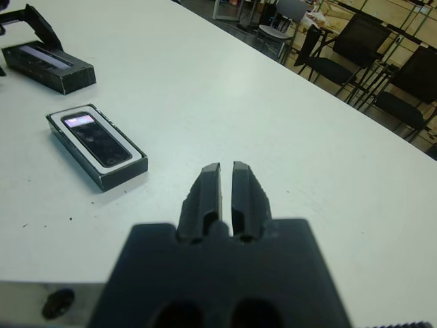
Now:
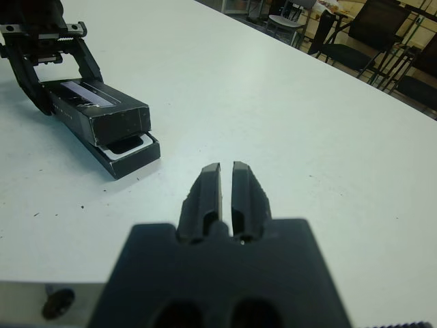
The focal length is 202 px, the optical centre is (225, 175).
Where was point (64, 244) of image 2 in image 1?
[52, 256]
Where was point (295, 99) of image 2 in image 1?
[278, 116]
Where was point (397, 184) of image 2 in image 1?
[365, 201]
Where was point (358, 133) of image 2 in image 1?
[333, 151]
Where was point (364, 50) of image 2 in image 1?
[347, 65]
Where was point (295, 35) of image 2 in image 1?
[283, 46]
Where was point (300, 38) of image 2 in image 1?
[288, 49]
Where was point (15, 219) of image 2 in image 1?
[3, 229]
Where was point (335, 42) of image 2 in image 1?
[320, 55]
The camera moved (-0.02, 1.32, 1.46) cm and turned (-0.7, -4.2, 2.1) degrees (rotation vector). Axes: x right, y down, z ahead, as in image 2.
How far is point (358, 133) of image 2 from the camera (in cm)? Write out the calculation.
Match in image 1: (333, 151)
Lens distortion: small
Corrected for the turn = (333, 151) rotated by (0.7, 4.2, -2.1) degrees = (352, 143)
Shift in y = 143 − 133 = 10 px
Pixels from centre = 143 − 175 = -32 px
Depth = (focal length × move down − pixels from centre × move ahead) ÷ shift = (202 × 1.32 − (-32) × 1.46) ÷ 10 = (266.64 − (-46.72)) ÷ 10 = 313.36 ÷ 10 = 31.3 cm
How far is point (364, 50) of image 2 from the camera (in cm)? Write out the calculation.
Match in image 1: (347, 65)
Lens distortion: small
Corrected for the turn = (347, 65) rotated by (0.7, 4.2, -2.1) degrees = (365, 51)
Shift in x = 365 − 364 = 1 px, too small to triangulate
Depth ≈ 195.2 cm
